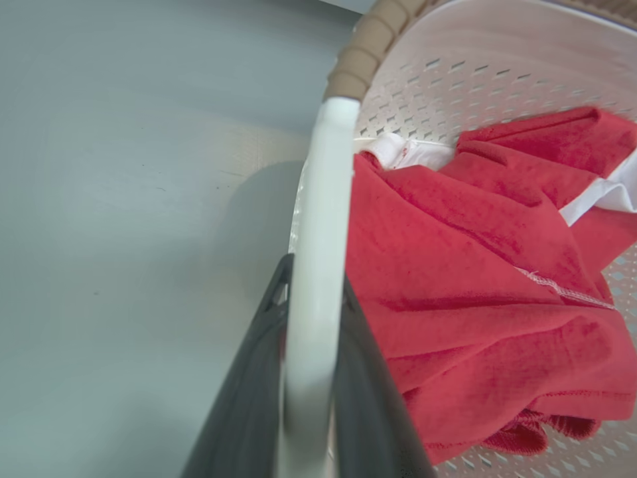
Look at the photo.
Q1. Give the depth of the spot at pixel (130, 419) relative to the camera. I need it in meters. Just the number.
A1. 0.194

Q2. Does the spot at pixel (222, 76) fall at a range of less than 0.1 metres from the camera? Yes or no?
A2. No

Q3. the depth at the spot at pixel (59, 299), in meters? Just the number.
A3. 0.181

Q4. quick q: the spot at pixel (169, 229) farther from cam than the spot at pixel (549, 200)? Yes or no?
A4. Yes

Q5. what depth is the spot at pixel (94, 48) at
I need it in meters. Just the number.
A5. 0.179

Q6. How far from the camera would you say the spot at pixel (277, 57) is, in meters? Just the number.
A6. 0.211

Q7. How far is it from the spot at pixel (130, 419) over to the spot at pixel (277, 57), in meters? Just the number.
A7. 0.251

